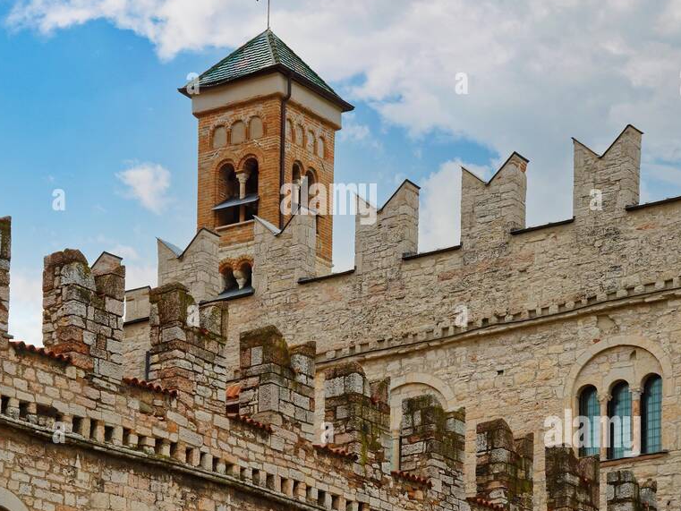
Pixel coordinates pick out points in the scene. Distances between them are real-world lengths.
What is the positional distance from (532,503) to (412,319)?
6893 millimetres

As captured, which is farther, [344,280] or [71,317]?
[344,280]

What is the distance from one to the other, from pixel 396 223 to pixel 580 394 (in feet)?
16.2

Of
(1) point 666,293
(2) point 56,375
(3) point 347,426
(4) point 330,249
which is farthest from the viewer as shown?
(4) point 330,249

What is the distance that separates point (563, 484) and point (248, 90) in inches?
889

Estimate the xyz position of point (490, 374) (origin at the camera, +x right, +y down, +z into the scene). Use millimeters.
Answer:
(2554, 2022, 37652)

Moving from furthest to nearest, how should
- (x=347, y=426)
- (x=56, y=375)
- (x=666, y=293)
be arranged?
(x=666, y=293) → (x=347, y=426) → (x=56, y=375)

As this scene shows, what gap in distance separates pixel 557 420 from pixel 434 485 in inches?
278

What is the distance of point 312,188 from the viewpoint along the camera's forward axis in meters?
55.8

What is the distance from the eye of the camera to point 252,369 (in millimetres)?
27675

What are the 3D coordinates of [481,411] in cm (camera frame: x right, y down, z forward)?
(239, 264, 3753)

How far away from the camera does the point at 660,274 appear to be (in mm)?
36219

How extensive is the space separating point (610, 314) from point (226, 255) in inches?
525

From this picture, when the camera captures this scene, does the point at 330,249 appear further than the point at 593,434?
Yes

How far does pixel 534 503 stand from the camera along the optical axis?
36762 mm

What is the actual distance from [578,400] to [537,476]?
144 centimetres

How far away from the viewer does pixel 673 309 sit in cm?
3604

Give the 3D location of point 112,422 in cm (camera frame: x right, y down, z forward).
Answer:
(-256, 188, 2483)

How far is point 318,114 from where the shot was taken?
183ft

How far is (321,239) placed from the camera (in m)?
57.3

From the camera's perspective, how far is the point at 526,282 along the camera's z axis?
123ft

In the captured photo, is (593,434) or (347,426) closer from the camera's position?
(347,426)

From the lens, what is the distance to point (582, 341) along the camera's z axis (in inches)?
1451
